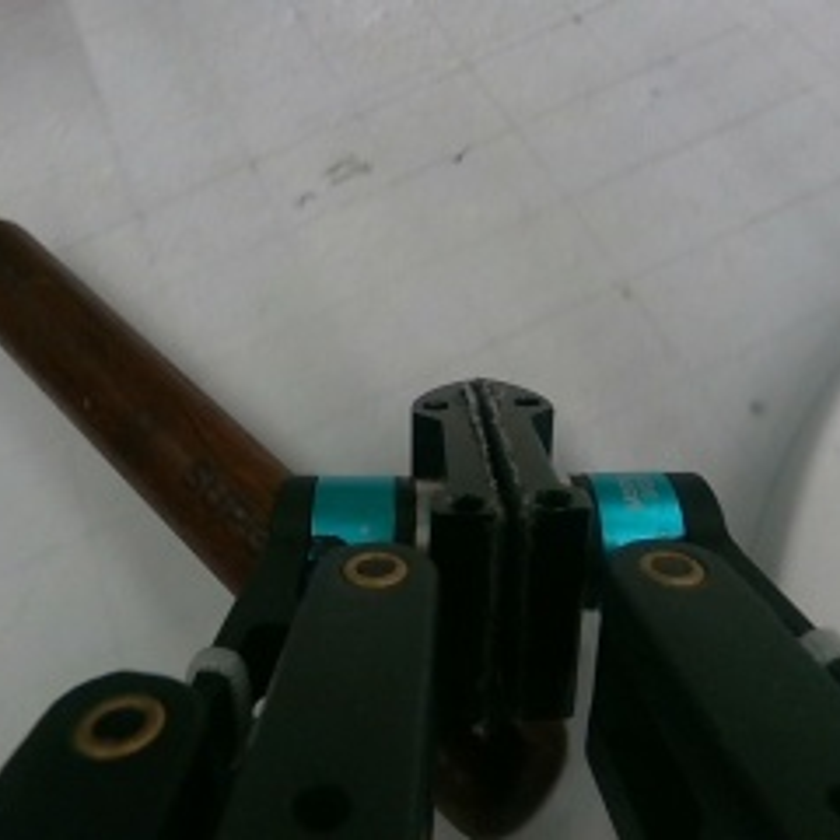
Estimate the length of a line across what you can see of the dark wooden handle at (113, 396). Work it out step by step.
True span ≈ 1.7 cm
Edges: (81, 429), (158, 352)
Apparent span = √((158 − 81)² + (429 − 352)²) = 109 px
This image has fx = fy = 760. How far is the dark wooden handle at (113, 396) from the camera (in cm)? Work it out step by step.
Distance = focal length × true span ÷ apparent span = 760 × 1.7 ÷ 109 = 11.9 cm
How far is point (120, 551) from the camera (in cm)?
11.9
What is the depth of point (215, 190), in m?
0.148
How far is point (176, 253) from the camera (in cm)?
14.3
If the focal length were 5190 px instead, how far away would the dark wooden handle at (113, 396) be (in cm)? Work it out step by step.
Distance = focal length × true span ÷ apparent span = 5190 × 1.7 ÷ 109 = 80.9 cm
